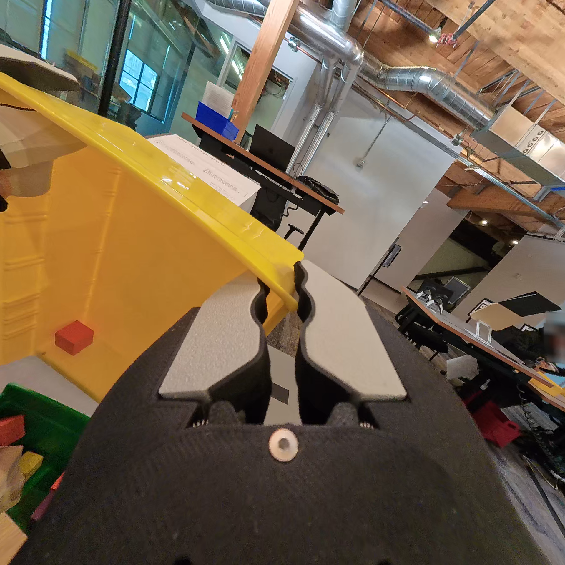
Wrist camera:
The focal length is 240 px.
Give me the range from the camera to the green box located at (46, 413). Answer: 28.9 centimeters
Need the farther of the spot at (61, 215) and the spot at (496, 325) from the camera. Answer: the spot at (496, 325)
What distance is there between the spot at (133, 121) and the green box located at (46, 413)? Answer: 652.4 centimeters
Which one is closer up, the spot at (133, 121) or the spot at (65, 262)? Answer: the spot at (65, 262)
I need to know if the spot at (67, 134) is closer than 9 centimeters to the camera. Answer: no
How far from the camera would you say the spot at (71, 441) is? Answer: 29.7 centimeters
